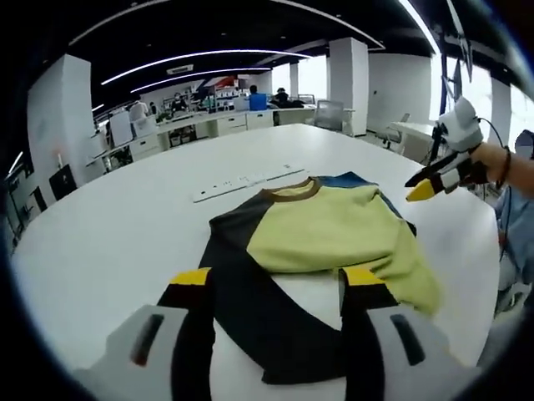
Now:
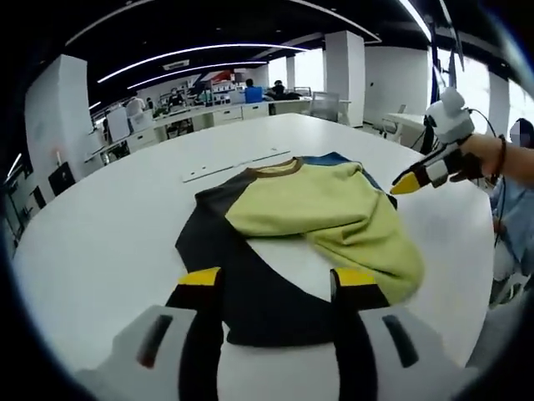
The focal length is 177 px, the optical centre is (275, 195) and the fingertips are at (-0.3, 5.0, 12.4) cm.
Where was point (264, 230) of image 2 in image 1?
[288, 267]
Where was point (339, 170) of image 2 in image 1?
[358, 193]
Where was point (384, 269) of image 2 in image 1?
[404, 299]
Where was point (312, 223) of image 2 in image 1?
[337, 258]
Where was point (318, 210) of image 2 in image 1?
[341, 242]
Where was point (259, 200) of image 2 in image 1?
[278, 230]
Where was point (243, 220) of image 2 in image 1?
[264, 253]
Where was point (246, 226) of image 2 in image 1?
[269, 262]
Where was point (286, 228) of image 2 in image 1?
[310, 264]
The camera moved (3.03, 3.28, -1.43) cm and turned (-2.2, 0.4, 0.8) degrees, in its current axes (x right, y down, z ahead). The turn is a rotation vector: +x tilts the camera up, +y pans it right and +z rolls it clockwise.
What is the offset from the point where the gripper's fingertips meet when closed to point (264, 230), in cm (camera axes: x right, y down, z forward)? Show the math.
Same point in image 1: (288, 267)
Lens distortion: too large to triangulate
Depth ≈ 20.7 cm
Right of the camera = (x - centre x) · depth / focal length = (264 - 275) · 20.7 / 177 = -1.3 cm
Down from the camera = (y - centre y) · depth / focal length = (230 - 195) · 20.7 / 177 = 4.1 cm
Offset = (right, down, depth) - fingertips = (-1.3, 4.1, 20.7) - (-0.3, 5.0, 12.4) = (-1.0, -0.9, 8.3) cm
Between the fingers? no
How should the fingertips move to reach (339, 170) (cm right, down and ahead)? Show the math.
Same point in image 1: (358, 193)
Lens distortion: too large to triangulate
Depth ≈ 31.9 cm
Right of the camera ≈ 12.2 cm
Down from the camera ≈ -4.9 cm
Offset = (right, down, depth) - fingertips = (12.2, -4.9, 31.9) - (-0.3, 5.0, 12.4) = (12.5, -9.9, 19.5) cm
Between the fingers? no
